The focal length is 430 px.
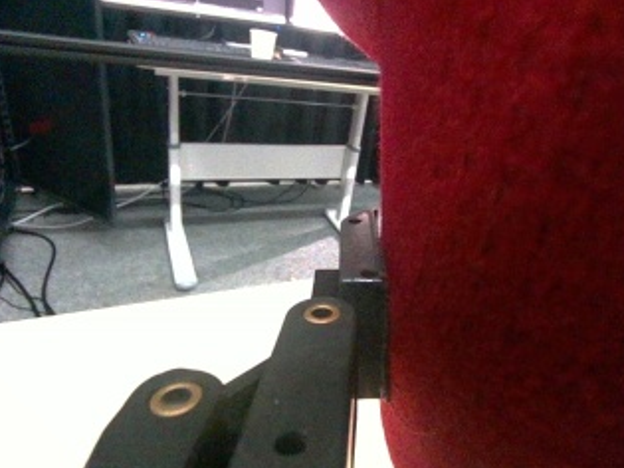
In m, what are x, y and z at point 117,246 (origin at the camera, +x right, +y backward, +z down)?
(-0.723, -1.685, 0.048)

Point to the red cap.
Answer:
(575, 233)

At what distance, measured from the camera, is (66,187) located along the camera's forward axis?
1.676 m

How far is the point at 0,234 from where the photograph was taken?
5.042ft

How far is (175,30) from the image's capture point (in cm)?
156.1

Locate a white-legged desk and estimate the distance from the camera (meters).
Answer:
(230, 114), 1.867 meters

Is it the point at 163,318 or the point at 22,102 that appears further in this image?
the point at 22,102

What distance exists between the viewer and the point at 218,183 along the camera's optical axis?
221.7 centimetres

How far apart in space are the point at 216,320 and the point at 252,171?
1.334m

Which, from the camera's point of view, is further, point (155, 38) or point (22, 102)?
point (22, 102)

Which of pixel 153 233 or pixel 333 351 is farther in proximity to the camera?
pixel 153 233

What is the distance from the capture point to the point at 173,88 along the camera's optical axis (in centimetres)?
145.4

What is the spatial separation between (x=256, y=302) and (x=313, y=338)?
47.6cm

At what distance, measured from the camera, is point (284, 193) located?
2276 millimetres

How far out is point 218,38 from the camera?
1.575m

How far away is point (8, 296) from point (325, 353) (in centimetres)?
161.8

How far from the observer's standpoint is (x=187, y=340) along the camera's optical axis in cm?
46.4

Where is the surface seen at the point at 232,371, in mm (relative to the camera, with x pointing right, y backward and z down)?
(-77, -431, 135)

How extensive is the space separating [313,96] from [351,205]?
23.49 inches
